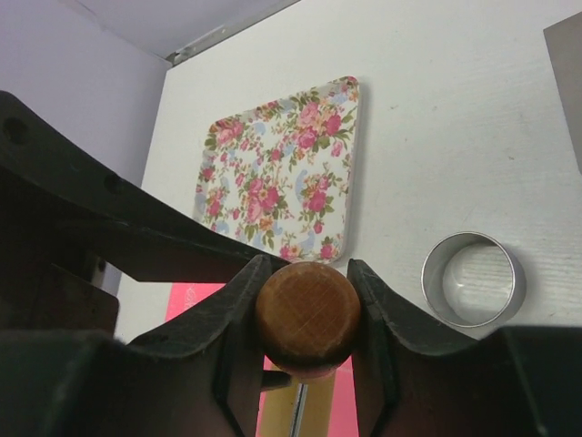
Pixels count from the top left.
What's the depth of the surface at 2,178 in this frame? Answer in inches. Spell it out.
Five inches.

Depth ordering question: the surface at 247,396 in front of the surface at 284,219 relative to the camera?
Yes.

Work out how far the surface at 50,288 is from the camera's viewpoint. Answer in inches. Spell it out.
Six inches.

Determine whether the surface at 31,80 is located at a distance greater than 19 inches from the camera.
Yes.

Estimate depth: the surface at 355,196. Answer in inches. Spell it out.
Sixteen inches.

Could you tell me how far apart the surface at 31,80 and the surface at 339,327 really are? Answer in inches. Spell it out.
Thirty-three inches.

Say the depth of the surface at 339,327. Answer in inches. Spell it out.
Four inches.

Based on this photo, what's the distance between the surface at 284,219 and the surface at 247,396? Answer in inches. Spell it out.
Fifteen inches.

